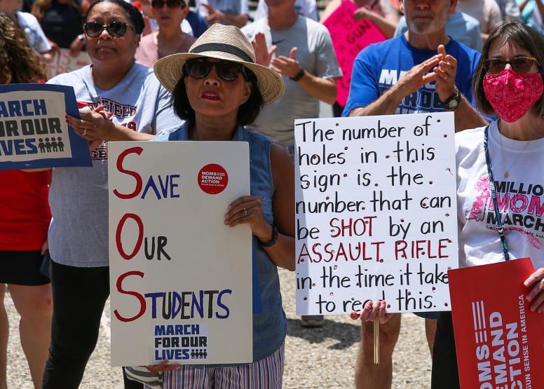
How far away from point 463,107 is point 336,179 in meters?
0.86

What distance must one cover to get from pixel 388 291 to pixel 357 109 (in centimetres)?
114

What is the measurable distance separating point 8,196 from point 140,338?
165cm

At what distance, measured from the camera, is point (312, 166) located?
3.01 meters

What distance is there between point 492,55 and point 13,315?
3.99m

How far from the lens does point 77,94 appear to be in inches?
146

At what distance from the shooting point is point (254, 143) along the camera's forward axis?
3096mm

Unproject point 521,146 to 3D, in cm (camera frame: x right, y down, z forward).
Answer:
(81, -16, 294)

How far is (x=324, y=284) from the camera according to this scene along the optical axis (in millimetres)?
2996

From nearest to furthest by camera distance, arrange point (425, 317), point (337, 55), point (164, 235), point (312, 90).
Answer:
point (164, 235) < point (425, 317) < point (312, 90) < point (337, 55)

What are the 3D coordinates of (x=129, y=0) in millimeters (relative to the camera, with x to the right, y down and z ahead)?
(-2790, -3800, 17863)

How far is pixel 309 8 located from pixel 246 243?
539 cm

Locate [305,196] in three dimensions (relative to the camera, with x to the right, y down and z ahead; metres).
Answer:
(0.11, 0.01, 3.01)

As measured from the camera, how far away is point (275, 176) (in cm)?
311

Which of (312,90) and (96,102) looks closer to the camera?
(96,102)

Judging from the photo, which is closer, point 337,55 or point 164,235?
point 164,235

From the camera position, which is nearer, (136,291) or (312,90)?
(136,291)

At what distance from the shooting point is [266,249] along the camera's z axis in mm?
3016

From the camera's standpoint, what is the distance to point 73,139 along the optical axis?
3.46 m

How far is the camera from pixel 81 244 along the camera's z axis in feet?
11.9

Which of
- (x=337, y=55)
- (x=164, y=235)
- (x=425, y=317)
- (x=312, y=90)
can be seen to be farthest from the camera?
(x=337, y=55)

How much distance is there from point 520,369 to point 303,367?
2.48m

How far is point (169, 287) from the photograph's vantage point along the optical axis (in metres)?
2.89
